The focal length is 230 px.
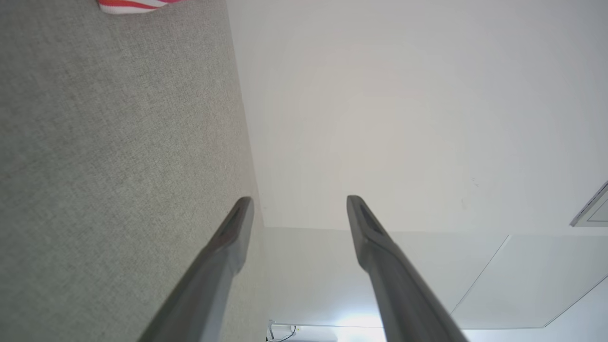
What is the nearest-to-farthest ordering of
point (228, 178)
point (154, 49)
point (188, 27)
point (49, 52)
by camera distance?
point (49, 52)
point (154, 49)
point (188, 27)
point (228, 178)

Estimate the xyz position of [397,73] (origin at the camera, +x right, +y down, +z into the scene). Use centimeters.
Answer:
(16.4, -15.6, 39.9)

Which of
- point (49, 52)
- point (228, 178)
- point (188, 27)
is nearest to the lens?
point (49, 52)

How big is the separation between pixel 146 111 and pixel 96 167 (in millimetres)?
50

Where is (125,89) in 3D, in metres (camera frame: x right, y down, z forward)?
(-0.111, -0.047, 0.142)

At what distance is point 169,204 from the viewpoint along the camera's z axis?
7.25 inches

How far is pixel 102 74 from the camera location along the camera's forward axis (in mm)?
126

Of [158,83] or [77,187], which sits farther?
[158,83]

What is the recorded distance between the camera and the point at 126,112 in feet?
0.47

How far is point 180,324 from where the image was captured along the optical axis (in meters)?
0.05

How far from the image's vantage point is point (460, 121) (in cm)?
43.8

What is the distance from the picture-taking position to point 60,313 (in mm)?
110

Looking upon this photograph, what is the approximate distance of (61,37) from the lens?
0.10m

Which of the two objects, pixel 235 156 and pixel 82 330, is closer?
pixel 82 330

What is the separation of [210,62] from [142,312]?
237 millimetres

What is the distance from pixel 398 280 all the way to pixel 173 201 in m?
0.18

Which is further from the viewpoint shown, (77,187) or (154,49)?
(154,49)

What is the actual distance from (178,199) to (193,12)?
0.18 metres

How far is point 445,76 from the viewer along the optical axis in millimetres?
397

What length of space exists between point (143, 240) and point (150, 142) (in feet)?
0.23

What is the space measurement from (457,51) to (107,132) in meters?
0.48

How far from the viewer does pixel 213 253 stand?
0.07 meters

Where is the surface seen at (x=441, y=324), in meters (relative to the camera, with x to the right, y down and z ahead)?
(0.031, 0.036, 0.050)
